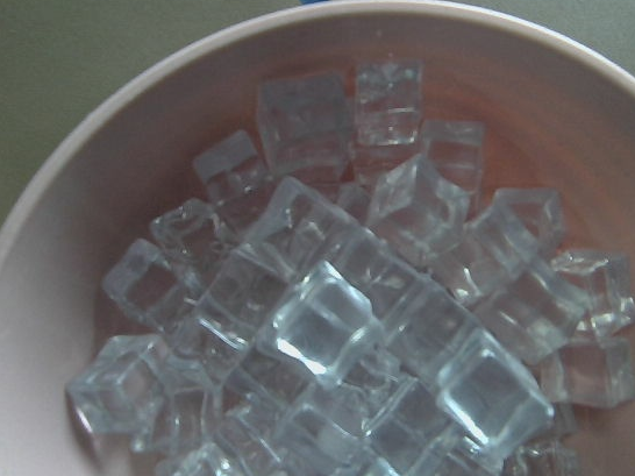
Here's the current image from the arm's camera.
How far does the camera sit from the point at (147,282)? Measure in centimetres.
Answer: 17.1
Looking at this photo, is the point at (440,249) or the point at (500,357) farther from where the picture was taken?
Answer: point at (440,249)
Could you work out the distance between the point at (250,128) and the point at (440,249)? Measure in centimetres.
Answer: 6.9
